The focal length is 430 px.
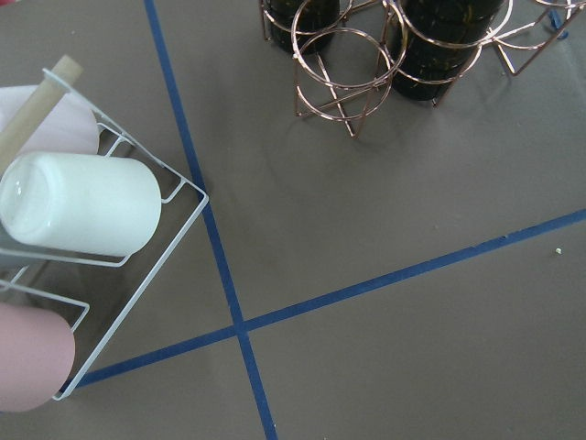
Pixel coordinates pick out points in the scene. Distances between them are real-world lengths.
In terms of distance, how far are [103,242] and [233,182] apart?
15.2 centimetres

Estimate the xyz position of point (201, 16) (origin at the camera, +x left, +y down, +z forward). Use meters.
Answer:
(0.096, -0.216, 0.447)

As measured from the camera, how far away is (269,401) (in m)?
0.387

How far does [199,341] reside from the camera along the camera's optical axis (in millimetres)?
396

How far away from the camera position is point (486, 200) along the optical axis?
41.3 cm

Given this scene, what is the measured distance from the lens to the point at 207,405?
15.25 inches

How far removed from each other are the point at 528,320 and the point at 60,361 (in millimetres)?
402

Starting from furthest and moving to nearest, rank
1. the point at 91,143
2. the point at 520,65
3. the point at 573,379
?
the point at 520,65, the point at 573,379, the point at 91,143

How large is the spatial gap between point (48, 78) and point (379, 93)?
0.977 feet

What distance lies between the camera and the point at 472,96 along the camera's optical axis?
16.90 inches

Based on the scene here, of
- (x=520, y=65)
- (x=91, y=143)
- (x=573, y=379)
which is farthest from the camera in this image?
(x=520, y=65)

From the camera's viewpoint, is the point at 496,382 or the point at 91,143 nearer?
the point at 91,143

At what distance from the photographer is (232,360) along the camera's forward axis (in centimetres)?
39.3

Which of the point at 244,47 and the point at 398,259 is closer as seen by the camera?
the point at 398,259

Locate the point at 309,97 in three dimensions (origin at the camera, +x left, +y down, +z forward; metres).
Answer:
(-0.017, -0.127, 0.432)

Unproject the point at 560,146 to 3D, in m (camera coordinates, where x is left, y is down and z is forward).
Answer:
(-0.264, -0.075, 0.420)

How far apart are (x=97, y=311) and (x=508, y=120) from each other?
0.441 m

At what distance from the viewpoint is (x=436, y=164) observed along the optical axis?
419 millimetres

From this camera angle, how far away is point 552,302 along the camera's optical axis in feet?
1.300

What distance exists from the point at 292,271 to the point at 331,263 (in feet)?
0.126

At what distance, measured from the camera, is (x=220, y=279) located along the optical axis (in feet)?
1.330

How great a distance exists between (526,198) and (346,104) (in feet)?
0.647

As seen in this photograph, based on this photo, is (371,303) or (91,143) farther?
(371,303)
